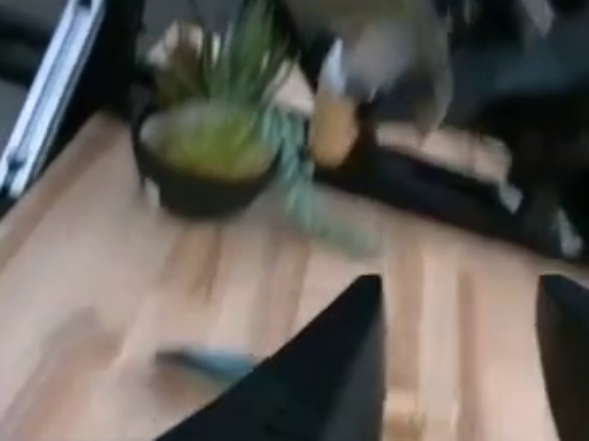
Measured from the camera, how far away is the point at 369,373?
0.279 ft

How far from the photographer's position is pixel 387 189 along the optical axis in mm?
536

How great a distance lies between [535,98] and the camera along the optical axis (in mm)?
172

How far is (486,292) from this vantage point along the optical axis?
0.496m

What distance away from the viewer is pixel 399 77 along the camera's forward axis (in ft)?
0.560

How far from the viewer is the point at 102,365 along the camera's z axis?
372 millimetres

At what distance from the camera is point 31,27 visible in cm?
55.9

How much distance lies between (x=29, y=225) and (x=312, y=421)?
1.320 ft

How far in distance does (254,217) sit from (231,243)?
0.113 feet

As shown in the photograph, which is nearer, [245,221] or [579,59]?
[579,59]

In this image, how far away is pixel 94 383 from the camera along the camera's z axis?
1.190 feet

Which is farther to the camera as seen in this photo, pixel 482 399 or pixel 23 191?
pixel 23 191

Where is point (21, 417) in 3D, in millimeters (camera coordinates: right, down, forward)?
(-126, 92, 340)

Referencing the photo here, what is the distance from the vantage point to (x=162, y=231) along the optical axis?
45.7 cm

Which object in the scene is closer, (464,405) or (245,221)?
(464,405)

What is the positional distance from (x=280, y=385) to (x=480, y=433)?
36.3 centimetres

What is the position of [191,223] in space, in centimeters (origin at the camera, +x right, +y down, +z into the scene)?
(-6.7, 0.2, 46.9)

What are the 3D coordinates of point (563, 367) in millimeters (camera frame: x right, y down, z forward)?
(38, 21, 88)

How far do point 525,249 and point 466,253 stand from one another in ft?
0.205

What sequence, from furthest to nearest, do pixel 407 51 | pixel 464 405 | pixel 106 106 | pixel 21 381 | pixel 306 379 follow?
pixel 106 106
pixel 464 405
pixel 21 381
pixel 407 51
pixel 306 379

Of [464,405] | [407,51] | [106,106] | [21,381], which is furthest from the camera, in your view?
[106,106]

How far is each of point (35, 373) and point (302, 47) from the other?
0.263 m

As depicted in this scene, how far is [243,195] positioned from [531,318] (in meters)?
0.235
